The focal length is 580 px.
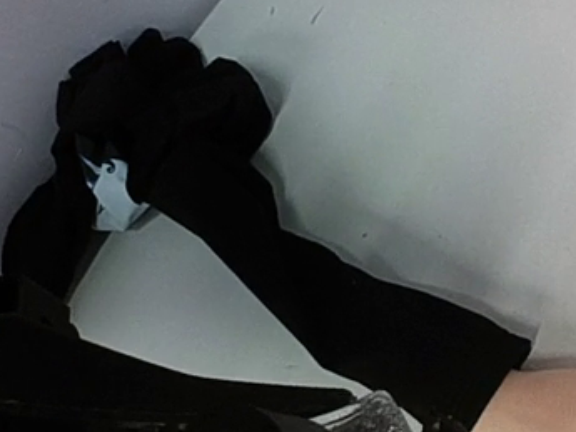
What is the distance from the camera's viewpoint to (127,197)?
20.04 inches

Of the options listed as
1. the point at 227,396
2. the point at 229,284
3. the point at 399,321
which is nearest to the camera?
the point at 227,396

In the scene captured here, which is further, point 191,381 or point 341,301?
point 341,301

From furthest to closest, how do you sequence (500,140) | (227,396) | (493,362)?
(500,140)
(493,362)
(227,396)

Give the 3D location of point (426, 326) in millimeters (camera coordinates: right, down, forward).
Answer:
(93, 76, 378)

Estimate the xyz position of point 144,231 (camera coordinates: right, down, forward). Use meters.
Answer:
(-0.144, 0.016, 0.568)

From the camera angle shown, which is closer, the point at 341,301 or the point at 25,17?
the point at 341,301

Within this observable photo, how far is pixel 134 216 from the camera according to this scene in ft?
1.759

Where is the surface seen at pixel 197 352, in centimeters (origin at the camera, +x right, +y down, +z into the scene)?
(-7.7, 11.9, 48.4)

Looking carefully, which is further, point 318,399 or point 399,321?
point 399,321

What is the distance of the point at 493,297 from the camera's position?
15.42 inches

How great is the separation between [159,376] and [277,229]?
1.126 feet

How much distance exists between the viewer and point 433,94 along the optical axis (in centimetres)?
48.2

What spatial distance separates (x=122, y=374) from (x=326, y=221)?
37.5 centimetres

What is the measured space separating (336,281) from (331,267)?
12 millimetres

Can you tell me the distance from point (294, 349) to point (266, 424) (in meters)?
0.363

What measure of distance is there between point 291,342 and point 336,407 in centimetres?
34.3

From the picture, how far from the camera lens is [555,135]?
16.37 inches

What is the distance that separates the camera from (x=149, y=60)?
604mm

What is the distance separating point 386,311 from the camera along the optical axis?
1.290 feet

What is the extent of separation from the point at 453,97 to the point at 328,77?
0.130 m

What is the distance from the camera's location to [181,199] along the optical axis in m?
0.474

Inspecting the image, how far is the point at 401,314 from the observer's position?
390 millimetres
